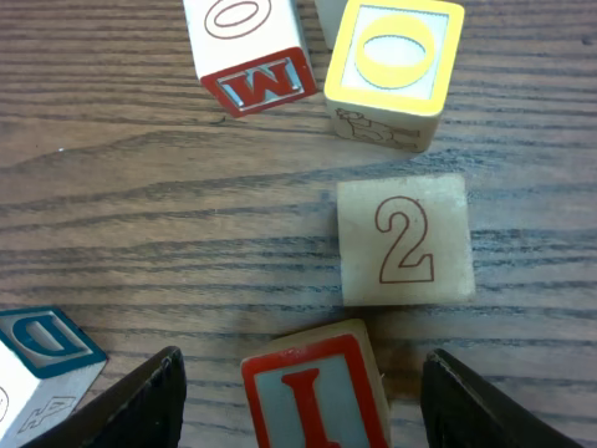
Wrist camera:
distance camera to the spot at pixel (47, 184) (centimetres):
15.3
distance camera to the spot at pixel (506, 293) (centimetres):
11.5
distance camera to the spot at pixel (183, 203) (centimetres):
14.0
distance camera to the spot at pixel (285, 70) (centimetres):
11.6
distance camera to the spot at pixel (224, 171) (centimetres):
13.9
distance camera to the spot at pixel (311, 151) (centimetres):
13.3
